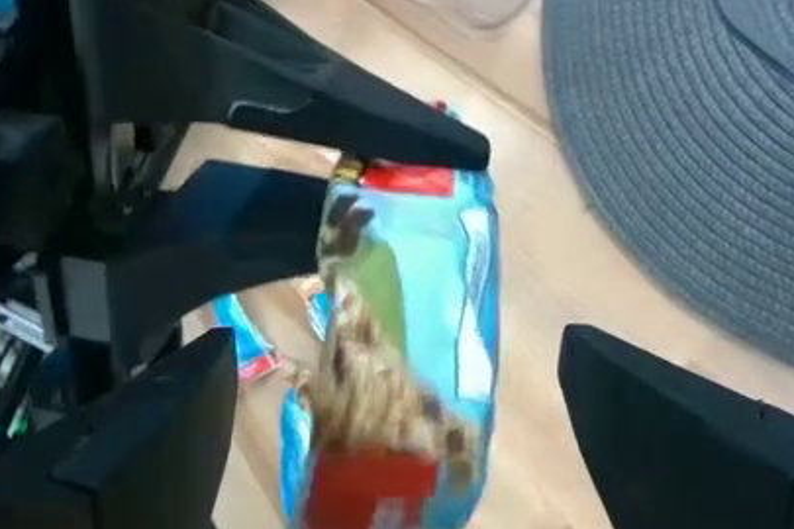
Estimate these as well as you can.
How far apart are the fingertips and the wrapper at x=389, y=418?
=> Approximately 0.5 inches.
